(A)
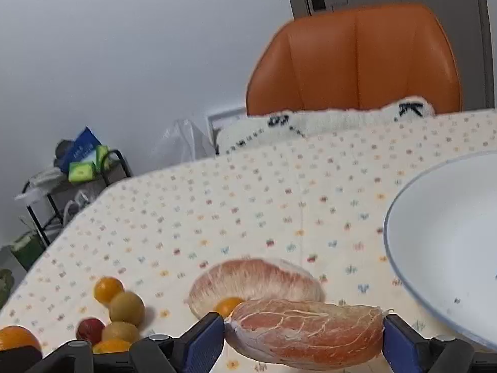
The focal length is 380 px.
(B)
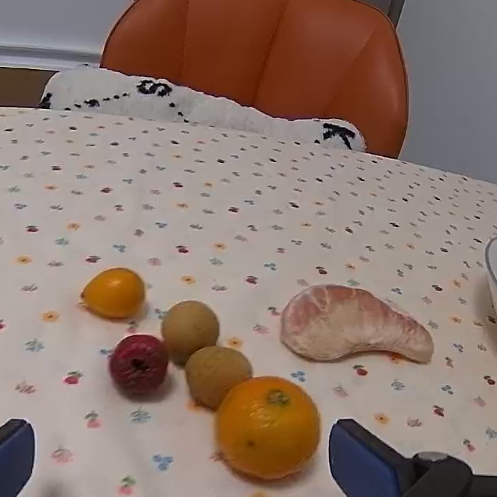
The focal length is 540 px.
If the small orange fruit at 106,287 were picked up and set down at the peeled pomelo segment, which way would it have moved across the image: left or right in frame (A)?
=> right
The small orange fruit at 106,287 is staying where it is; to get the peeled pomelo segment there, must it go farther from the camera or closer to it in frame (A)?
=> farther
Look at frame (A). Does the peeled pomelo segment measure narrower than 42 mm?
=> yep
